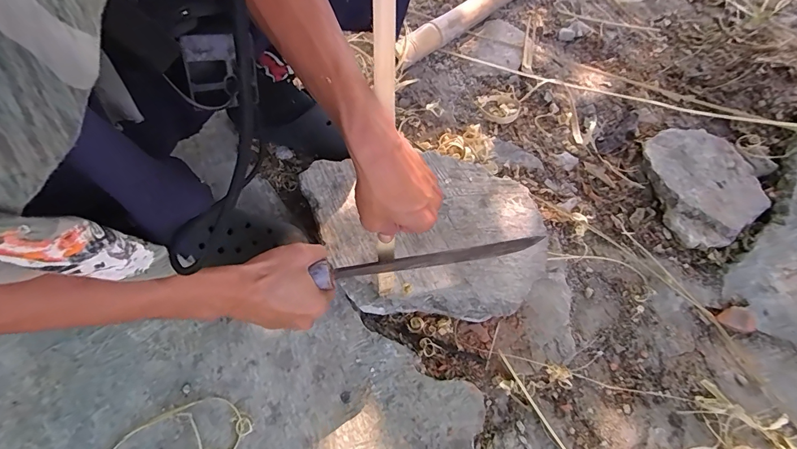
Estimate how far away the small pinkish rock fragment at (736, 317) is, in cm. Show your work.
Endpoints: (715, 316), (756, 321)
True span ~ 6.0 cm
Span in the image = sqrt((756 - 715)**2 + (321 - 316)**2) = 41 px
Focal length ~ 380 px
Depth = focal length * true span / span in the image = 380 * 6.0 / 41 = 55.6 cm
